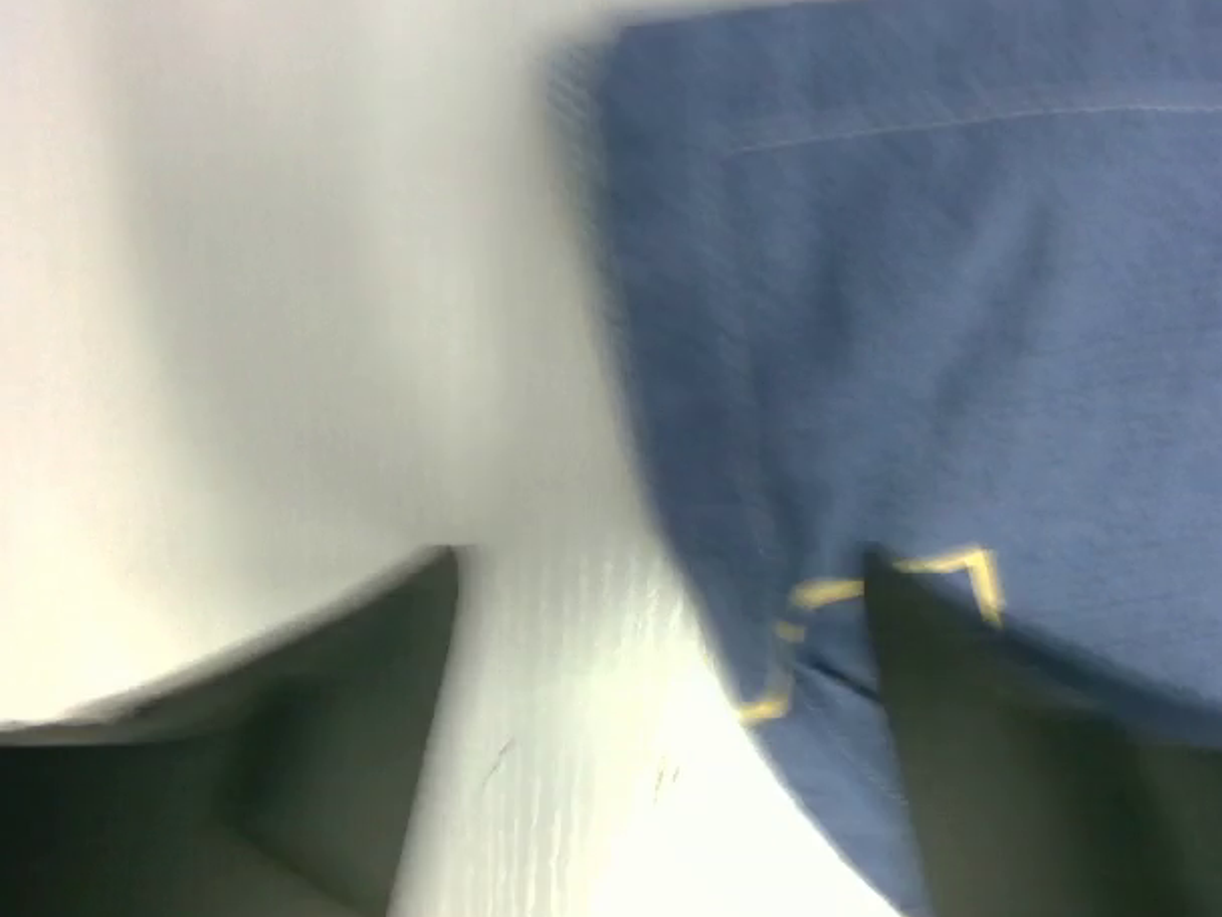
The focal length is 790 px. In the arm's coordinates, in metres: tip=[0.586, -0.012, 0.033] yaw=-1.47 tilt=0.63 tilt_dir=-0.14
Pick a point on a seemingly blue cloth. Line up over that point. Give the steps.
Seemingly blue cloth: at (945, 250)
Where the gripper would land: (656, 558)
Gap right in the picture ≈ 0.051 m
Gap up in the picture ≈ 0.057 m
Picture right, in the arm's axes = (cos(yaw), sin(yaw)) = (cos(-1.47), sin(-1.47)) = (0.101, -0.995)
Picture up, in the arm's axes = (-sin(yaw), cos(yaw)) = (0.995, 0.101)
Move = gap right * picture right + gap up * picture up = 0.051 * (0.101, -0.995) + 0.057 * (0.995, 0.101) = (0.062, -0.045) m
Target = tip + move = (0.586, -0.012) + (0.062, -0.045) = (0.648, -0.057) m
Length of the move = sqrt(0.062^2 + (-0.045)^2) = 0.077 m
Lined up before the move (within 0.02 m)? 0.077 >= 0.02, so no
